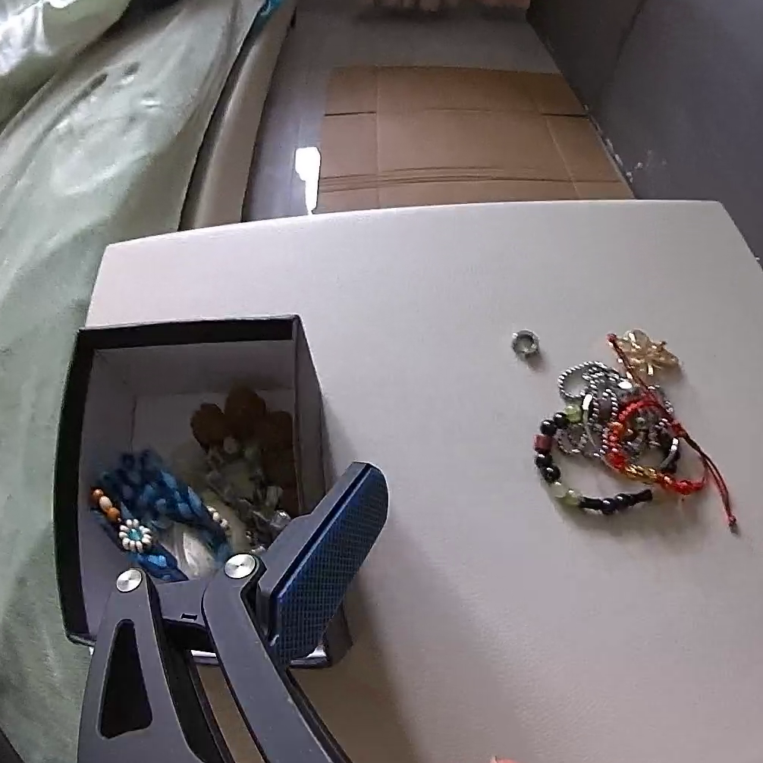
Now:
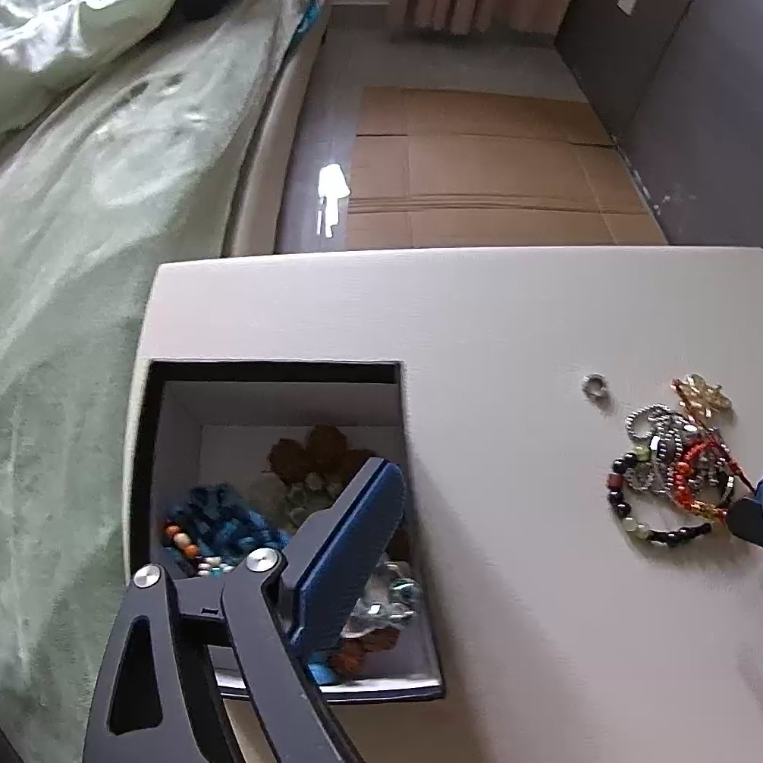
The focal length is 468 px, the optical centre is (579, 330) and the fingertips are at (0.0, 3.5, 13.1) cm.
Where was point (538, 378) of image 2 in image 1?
[465, 337]
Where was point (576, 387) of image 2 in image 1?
[505, 344]
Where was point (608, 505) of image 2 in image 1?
[536, 468]
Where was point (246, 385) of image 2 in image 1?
[166, 349]
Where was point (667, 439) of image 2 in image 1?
[601, 398]
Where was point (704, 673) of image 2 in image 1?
[646, 653]
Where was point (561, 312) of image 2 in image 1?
[493, 268]
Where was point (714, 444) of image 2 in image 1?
[654, 403]
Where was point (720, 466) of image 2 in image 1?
[662, 427]
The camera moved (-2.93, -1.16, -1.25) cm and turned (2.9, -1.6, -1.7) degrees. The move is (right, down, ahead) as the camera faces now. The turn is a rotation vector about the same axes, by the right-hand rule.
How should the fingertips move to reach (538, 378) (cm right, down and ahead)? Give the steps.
In image 1: (465, 337)
Lens distortion: small
Corrected for the turn = (465, 337) rotated by (-2.9, 1.6, 1.7) degrees = (478, 357)
Disparity in x = 478 − 538 = -60 px
Pixels from centre = 478 − 579 = -101 px
Depth = (focal length × move right − pixels from centre × move ahead) ÷ disparity = (468 × (-2.93) − (-101) × (-1.25)) ÷ (-60) = (-1371.24 − 126.25) ÷ (-60) = -1497.49 ÷ (-60) = 25.0 cm
Right of the camera = (x − centre x) × depth ÷ focal length = (538 − 579) × 25.0 ÷ 468 = -2.2 cm
Down from the camera = (y − centre y) × depth ÷ focal length = (378 − 330) × 25.0 ÷ 468 = 2.6 cm
Offset = (right, down, depth) − fingertips = (-2.2, 2.6, 25.0) − (0.0, 3.5, 13.1) = (-2.2, -0.9, 11.9) cm
Would the fingertips close on that exact spot? no
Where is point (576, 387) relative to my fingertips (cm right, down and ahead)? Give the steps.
In image 1: (505, 344)
Lens distortion: small
Corrected for the turn = (505, 344) rotated by (-2.9, 1.6, 1.7) degrees = (517, 366)
Disparity in x = 517 − 576 = -59 px
Pixels from centre = 517 − 579 = -62 px
Depth = (focal length × move right − pixels from centre × move ahead) ÷ disparity = (468 × (-2.93) − (-62) × (-1.25)) ÷ (-59) = (-1371.24 − 77.5) ÷ (-59) = -1448.74 ÷ (-59) = 24.6 cm
Right of the camera = (x − centre x) × depth ÷ focal length = (576 − 579) × 24.6 ÷ 468 = -0.2 cm
Down from the camera = (y − centre y) × depth ÷ focal length = (387 − 330) × 24.6 ÷ 468 = 3.0 cm
Offset = (right, down, depth) − fingertips = (-0.2, 3.0, 24.6) − (0.0, 3.5, 13.1) = (-0.2, -0.5, 11.5) cm
Would the fingertips close on that exact spot? no
